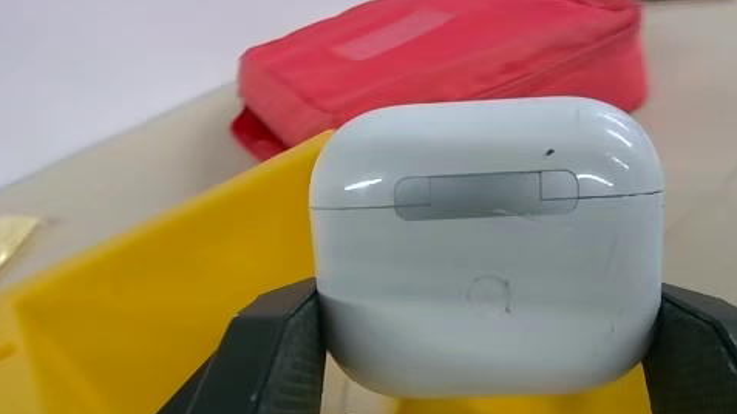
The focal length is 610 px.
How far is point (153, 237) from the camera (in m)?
0.199
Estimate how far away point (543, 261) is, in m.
0.086
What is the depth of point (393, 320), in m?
0.089
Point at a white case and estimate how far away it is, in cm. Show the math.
Pixel: (485, 244)
Opposite edges: (316, 253), (662, 241)
Size in pixels = √((662 − 316)² + (253 − 241)²) = 346 px
Actual size ≈ 5.0 cm
Distance from the camera = focal length × actual size / size in pixels = 610 × 5.0 / 346 = 8.8 cm
